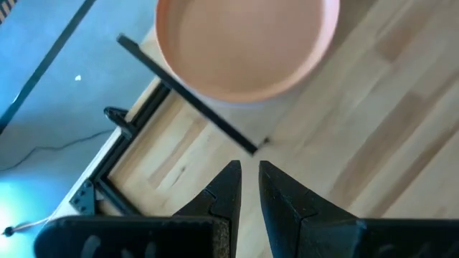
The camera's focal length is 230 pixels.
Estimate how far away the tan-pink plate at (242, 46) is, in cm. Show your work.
True size ≈ 16.6 cm
Opposite edges: (161, 51), (325, 51)
Size in pixels = 325 - 161 = 164 px
Distance = focal length * true size / size in pixels = 230 * 16.6 / 164 = 23.3 cm
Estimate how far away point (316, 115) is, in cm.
38.4
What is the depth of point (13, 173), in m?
1.53
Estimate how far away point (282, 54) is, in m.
0.24
